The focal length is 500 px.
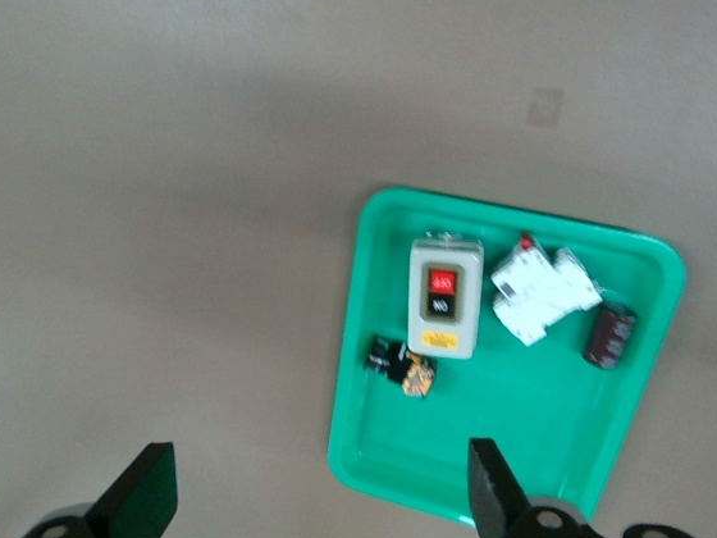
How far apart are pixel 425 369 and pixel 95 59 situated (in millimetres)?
437

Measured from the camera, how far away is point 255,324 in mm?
532

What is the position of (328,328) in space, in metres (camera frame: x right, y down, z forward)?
(-0.031, 0.061, 0.509)

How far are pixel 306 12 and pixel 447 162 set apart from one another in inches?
6.79

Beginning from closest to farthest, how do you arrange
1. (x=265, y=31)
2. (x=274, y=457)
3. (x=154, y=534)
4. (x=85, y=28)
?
1. (x=154, y=534)
2. (x=265, y=31)
3. (x=85, y=28)
4. (x=274, y=457)

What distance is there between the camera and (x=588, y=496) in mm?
468

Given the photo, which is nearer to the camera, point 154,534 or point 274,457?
point 154,534

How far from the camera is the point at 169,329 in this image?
1.854ft

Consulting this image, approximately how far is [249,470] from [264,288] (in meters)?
0.249

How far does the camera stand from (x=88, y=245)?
1.818 ft

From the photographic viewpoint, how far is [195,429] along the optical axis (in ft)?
1.999

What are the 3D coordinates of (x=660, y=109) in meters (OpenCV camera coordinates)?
(0.226, -0.120, 0.368)

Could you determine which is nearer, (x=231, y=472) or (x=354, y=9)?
(x=354, y=9)

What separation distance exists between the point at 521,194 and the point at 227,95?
0.278 metres

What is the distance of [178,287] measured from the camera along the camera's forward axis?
542 millimetres

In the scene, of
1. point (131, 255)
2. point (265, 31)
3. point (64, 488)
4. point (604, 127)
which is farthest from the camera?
point (64, 488)

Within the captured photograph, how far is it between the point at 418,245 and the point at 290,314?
173mm

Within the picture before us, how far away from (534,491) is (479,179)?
32.6 centimetres

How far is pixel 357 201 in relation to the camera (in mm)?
455

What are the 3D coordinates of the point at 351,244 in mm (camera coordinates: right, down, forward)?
(-7, -24, 471)

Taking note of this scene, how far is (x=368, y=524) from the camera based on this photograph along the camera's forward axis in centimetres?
58.7

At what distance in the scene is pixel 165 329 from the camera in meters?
0.567

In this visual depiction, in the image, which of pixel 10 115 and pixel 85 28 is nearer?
pixel 85 28
